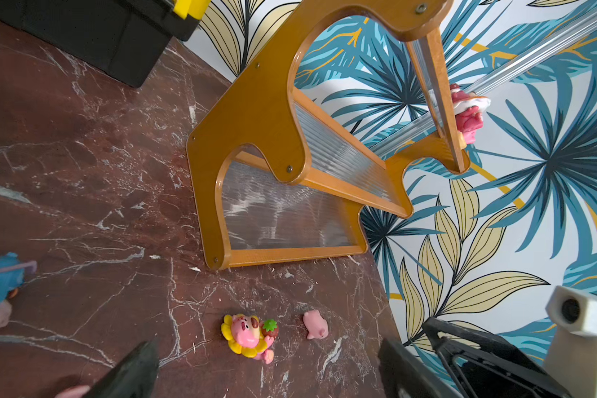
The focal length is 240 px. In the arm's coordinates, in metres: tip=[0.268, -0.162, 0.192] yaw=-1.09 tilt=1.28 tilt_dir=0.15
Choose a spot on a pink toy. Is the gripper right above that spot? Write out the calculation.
Pink toy: pixel (315, 322)
Spot straight below the gripper: (99, 383)
Offset right in the picture ≈ 0.273 m
Offset up in the picture ≈ 0.090 m
Picture right, in the arm's axes = (cos(yaw), sin(yaw)) = (cos(-1.09), sin(-1.09)) = (0.462, -0.887)
Picture up, in the arm's axes = (-sin(yaw), cos(yaw)) = (0.887, 0.462)
Move = offset right × picture right + offset up × picture up = 0.273 × (0.462, -0.887) + 0.090 × (0.887, 0.462) = (0.206, -0.201) m
Goal = tip + move = (0.268, -0.162) + (0.206, -0.201) = (0.474, -0.363) m
Distance to move = √(0.206² + (-0.201)²) = 0.288 m
Lined up (within 0.02 m)? 0.288 ≥ 0.02, so no
